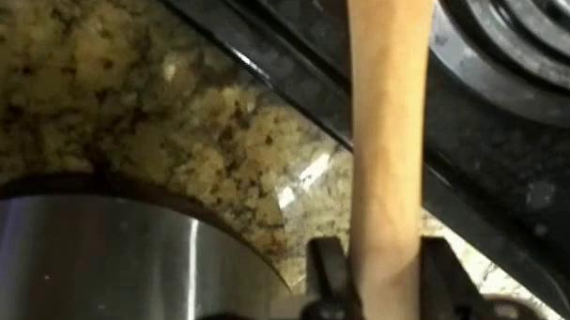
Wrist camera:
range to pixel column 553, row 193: 0.321 m
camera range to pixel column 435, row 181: 0.298 m
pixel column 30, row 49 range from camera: 0.307 m
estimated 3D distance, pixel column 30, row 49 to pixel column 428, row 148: 0.180 m
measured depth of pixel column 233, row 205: 0.369 m
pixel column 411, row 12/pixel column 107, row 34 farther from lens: pixel column 107, row 34
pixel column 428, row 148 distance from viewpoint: 0.297 m
